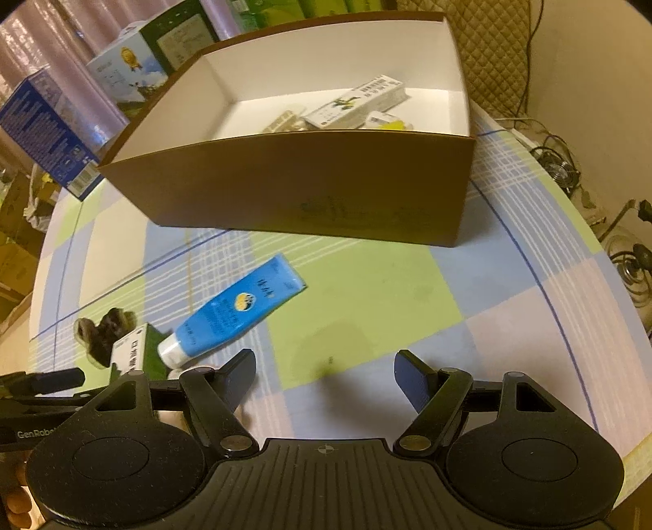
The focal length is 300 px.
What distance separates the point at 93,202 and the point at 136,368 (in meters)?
0.405

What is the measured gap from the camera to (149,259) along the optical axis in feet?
1.057

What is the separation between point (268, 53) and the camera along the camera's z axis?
31.9 cm

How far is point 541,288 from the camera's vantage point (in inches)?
7.95

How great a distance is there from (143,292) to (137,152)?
164 millimetres

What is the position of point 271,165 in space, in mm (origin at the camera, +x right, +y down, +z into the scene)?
(-37, -79, 194)

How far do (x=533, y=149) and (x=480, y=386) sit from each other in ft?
2.487

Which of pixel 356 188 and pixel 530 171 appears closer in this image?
pixel 356 188

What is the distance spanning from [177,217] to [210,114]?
0.195 metres

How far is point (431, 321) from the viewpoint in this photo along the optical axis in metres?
0.218

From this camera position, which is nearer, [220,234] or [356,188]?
[356,188]

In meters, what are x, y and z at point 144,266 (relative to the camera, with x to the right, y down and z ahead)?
(-0.218, -0.019, 0.320)

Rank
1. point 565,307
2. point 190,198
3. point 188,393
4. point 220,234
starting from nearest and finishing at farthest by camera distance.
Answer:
point 188,393 → point 565,307 → point 190,198 → point 220,234

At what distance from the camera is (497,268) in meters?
0.220

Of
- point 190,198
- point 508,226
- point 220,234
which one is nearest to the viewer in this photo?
point 508,226

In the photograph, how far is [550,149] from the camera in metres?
0.557

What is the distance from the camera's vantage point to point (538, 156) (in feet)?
1.871

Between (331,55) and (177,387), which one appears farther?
(331,55)

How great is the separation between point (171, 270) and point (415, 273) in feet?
0.821

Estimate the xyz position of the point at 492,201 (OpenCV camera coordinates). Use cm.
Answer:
(15.4, -7.5, 24.4)

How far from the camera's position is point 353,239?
0.264 meters

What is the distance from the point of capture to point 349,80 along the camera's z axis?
34.6 cm

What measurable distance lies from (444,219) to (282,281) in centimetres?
14.2
